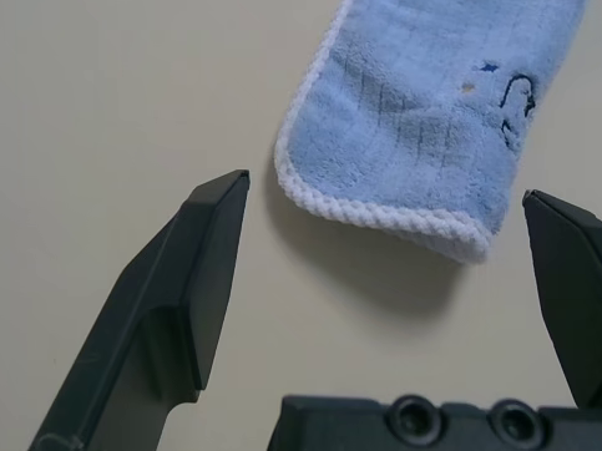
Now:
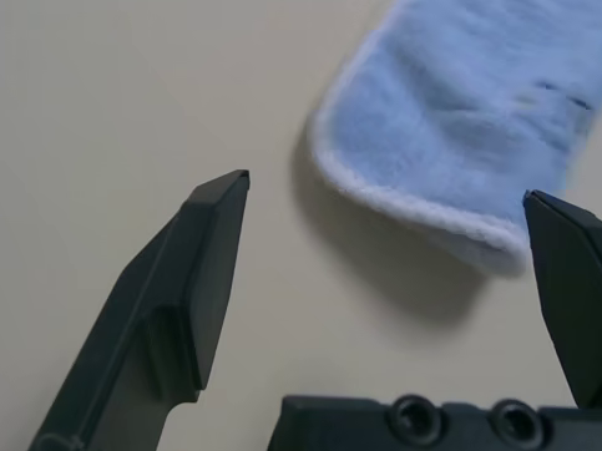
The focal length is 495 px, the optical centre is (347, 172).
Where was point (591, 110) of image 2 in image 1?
[536, 85]
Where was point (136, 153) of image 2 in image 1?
[119, 209]
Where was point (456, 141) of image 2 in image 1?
[407, 141]
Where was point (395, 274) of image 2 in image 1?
[372, 277]
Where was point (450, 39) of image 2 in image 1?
[392, 40]
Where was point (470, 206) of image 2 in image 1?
[422, 203]
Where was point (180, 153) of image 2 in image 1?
[157, 201]
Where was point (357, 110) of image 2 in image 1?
[311, 129]
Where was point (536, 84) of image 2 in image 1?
[478, 68]
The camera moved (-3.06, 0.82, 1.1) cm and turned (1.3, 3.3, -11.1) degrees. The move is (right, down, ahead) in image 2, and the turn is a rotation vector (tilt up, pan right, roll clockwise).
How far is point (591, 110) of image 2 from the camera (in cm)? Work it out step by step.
In image 1: (536, 85)
Lens distortion: small
With the camera's turn undone = (536, 85) rotated by (-1.3, -3.3, 11.1) degrees = (515, 132)
Disparity in x = 515 - 591 = -76 px
Pixels from centre = 515 - 347 = 168 px
Depth = (focal length * move right - pixels from centre * move ahead) / disparity = (495 * (-3.06) - 168 * 1.1) / (-76) = (-1514.7 - 184.8) / (-76) = -1699.5 / (-76) = 22.4 cm
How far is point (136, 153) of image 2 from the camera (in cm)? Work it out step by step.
In image 1: (119, 209)
Lens distortion: small
With the camera's turn undone = (119, 209) rotated by (-1.3, -3.3, 11.1) degrees = (79, 173)
Disparity in x = 79 - 136 = -57 px
Pixels from centre = 79 - 347 = -268 px
Depth = (focal length * move right - pixels from centre * move ahead) / disparity = (495 * (-3.06) - (-268) * 1.1) / (-57) = (-1514.7 - (-294.8)) / (-57) = -1219.9 / (-57) = 21.4 cm
